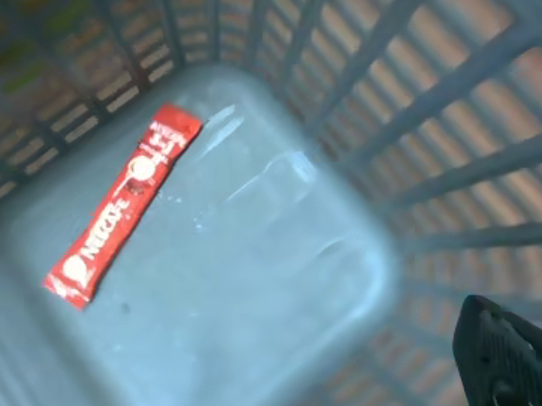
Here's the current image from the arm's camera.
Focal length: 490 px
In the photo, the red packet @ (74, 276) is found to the left of the gripper.
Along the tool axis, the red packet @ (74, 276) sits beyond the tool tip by 8 inches.
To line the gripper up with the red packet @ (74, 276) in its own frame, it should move 4 inches left and 6 inches down.
